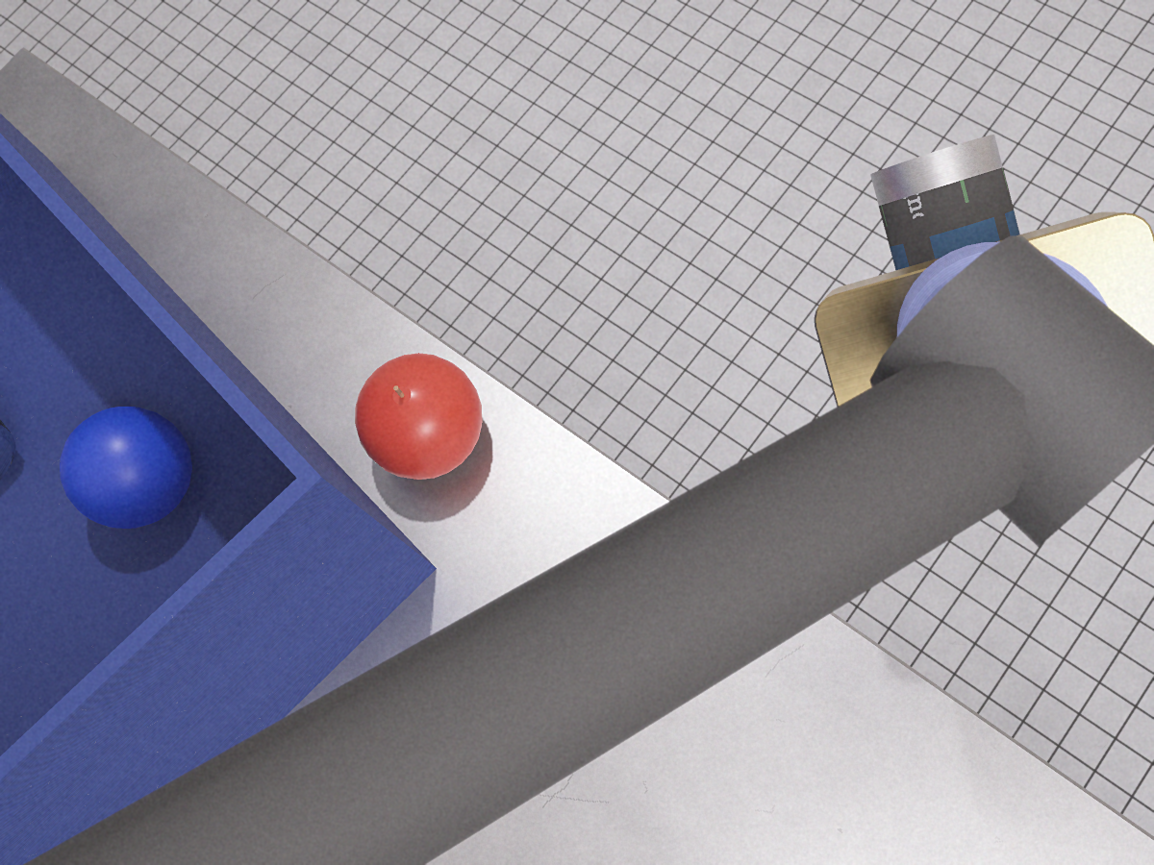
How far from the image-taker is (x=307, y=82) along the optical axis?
1.69 m

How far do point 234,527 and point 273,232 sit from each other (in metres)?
0.19

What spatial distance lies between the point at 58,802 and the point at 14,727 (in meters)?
0.16

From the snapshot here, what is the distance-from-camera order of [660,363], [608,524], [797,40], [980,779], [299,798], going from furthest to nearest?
[797,40]
[660,363]
[608,524]
[980,779]
[299,798]

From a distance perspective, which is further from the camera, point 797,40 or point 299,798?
point 797,40

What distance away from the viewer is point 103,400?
0.64m

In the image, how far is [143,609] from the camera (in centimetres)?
59.0

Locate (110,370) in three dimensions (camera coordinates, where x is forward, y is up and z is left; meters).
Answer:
(0.644, 0.037, 0.282)

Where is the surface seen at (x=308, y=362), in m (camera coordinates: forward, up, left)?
(0.630, 0.041, 0.159)

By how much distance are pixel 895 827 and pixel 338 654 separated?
289mm

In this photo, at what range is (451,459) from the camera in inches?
21.96

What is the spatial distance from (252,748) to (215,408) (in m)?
0.45

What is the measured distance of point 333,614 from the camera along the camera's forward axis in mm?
517

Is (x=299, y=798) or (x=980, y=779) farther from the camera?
(x=980, y=779)

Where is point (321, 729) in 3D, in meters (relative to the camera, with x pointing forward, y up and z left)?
(0.208, -0.058, 0.050)

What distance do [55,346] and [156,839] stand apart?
534 mm

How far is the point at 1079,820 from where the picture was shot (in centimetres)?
49.2

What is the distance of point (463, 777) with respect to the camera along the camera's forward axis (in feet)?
0.68

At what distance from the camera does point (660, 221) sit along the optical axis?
1517mm

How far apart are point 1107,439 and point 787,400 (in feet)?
3.88

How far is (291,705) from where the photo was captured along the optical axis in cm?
55.8

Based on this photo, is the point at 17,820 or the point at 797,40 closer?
the point at 17,820

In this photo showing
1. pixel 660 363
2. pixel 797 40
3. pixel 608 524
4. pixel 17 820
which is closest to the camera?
pixel 17 820
